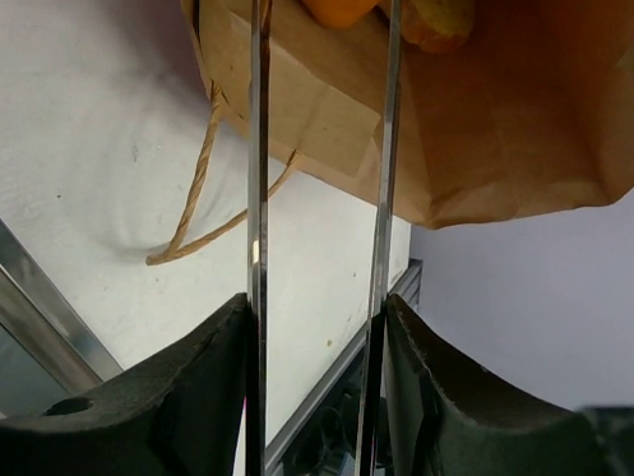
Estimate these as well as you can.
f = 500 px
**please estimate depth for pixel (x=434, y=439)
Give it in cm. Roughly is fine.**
7 centimeters

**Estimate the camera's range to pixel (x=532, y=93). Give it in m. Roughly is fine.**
0.36 meters

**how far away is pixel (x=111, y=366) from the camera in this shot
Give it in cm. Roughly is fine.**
24 centimeters

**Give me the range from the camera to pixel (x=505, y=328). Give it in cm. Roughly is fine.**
73 centimeters

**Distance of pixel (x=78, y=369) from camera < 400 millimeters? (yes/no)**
yes

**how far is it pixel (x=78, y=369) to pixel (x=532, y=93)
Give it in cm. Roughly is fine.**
34 centimeters

